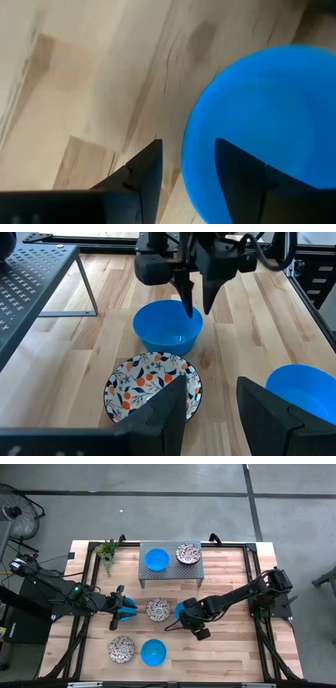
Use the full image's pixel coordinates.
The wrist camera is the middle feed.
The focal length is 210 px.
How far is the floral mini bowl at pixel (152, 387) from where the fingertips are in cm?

about 21.7 cm

